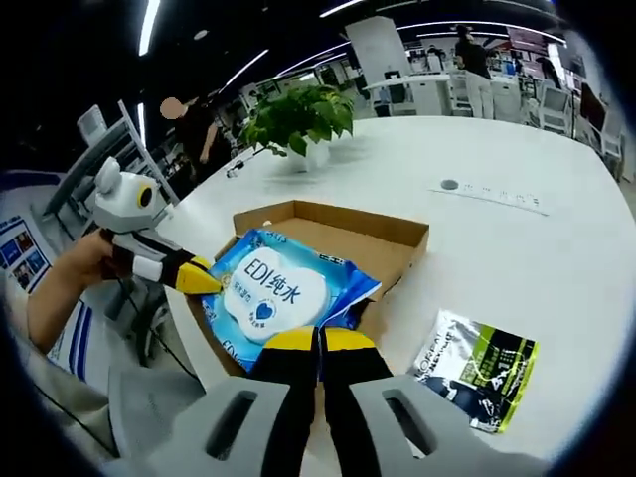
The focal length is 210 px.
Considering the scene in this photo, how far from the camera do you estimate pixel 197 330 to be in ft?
1.152

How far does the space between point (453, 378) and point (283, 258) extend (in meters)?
0.230

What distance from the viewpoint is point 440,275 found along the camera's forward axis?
25.9 cm

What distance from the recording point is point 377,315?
195 millimetres

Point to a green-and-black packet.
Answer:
[477,373]

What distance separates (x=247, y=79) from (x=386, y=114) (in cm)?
420.4

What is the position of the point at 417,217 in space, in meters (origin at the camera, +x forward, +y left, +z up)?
(0.358, -0.183, 0.033)

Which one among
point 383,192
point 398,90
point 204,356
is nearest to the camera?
point 204,356

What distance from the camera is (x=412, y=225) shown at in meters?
0.289

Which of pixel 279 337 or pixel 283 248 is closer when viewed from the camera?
pixel 279 337

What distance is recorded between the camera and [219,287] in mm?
188

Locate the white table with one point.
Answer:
(517, 258)

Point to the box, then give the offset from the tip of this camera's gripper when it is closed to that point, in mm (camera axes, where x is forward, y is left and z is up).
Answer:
(393,238), offset (189, -105, 49)

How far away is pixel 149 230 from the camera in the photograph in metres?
0.200

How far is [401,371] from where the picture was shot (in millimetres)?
191

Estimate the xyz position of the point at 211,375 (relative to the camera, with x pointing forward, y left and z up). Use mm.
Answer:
(264, 185, -241)

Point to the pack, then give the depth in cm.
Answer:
(263, 293), 15.9 cm

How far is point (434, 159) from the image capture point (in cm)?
47.3

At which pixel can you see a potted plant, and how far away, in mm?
(295, 121), 540 mm

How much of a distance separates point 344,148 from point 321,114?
248 mm

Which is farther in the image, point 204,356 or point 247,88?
point 247,88

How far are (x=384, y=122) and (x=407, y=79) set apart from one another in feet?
8.712
